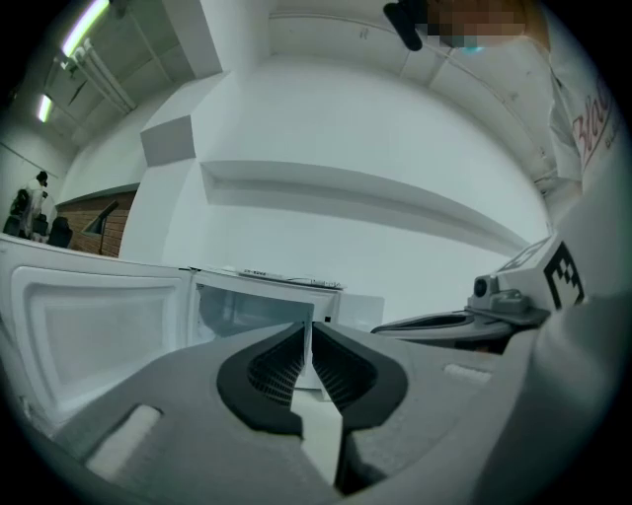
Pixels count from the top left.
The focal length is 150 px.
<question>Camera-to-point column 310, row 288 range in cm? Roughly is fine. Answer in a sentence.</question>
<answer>That's 31 centimeters.</answer>
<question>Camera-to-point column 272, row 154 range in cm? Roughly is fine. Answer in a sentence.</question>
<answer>That's 56 centimeters.</answer>
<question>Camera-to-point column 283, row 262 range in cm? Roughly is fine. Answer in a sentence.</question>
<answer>That's 66 centimeters.</answer>
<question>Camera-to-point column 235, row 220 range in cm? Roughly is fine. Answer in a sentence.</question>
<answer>That's 68 centimeters.</answer>
